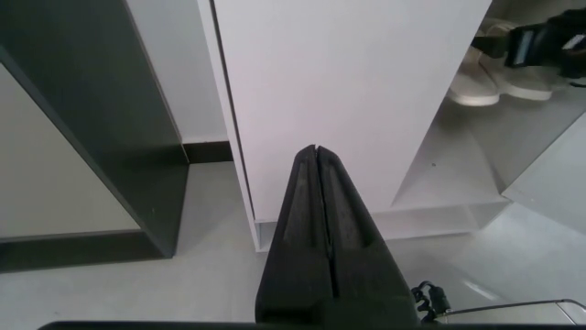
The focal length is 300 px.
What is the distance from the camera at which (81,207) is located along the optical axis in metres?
0.389

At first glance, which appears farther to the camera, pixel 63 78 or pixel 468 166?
pixel 468 166

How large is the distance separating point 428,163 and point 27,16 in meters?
0.540

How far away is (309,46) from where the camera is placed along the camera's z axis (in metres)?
0.251

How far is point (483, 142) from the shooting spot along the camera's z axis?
0.511 m

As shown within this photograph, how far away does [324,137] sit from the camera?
33.6cm

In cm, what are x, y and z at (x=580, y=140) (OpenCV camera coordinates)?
(34.9, -3.6, 36.0)

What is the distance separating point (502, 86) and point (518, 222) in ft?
1.204

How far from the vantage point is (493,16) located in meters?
0.470

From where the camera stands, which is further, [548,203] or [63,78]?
[548,203]

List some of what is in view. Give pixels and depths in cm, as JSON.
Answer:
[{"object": "slippers", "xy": [499, 82], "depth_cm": 35.7}]

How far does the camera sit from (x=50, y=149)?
1.016 ft

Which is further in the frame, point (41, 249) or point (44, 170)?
point (41, 249)

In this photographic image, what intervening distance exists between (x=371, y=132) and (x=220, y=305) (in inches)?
14.62

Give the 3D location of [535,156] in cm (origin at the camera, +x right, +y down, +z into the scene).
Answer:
(33.4, -1.9, 40.8)

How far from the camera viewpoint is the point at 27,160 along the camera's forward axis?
1.049 ft

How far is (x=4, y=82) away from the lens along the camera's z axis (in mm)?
250

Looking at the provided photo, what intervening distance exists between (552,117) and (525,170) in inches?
3.19
